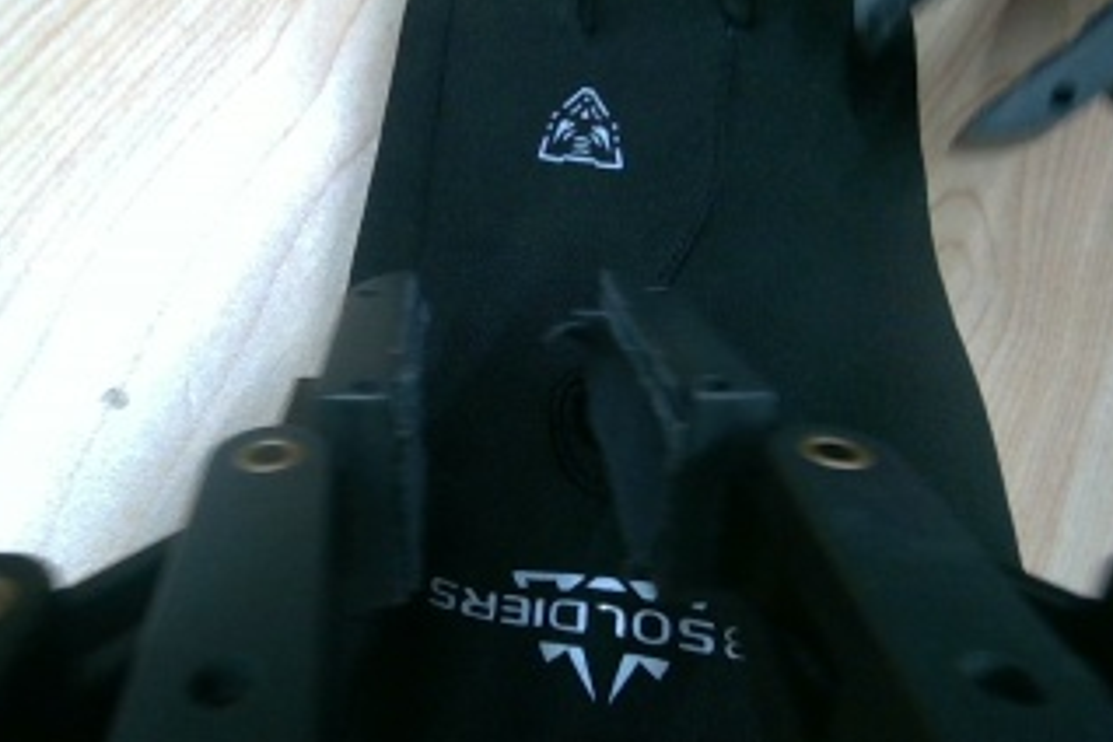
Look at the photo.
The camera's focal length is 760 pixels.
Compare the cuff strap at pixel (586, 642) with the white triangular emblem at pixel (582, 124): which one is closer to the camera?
The nearer one is the cuff strap.
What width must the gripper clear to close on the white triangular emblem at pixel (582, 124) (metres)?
It measures about 0.014 m.
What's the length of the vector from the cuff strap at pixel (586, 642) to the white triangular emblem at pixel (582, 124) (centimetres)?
~8.5 cm
